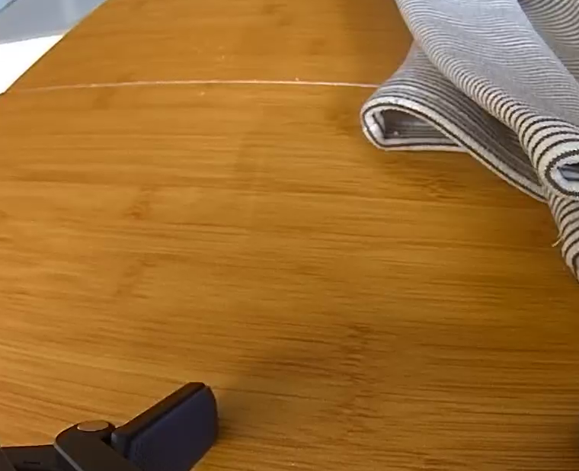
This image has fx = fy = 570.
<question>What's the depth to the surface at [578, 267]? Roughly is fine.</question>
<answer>approx. 17 cm</answer>
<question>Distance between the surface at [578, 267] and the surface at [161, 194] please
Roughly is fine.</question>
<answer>approx. 16 cm</answer>
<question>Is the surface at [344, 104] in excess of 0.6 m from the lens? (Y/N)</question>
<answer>N</answer>
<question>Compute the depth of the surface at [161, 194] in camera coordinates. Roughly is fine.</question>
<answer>approx. 23 cm</answer>
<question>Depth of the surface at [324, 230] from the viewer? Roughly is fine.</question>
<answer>approx. 21 cm</answer>
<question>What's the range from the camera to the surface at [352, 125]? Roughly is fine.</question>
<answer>approx. 26 cm</answer>
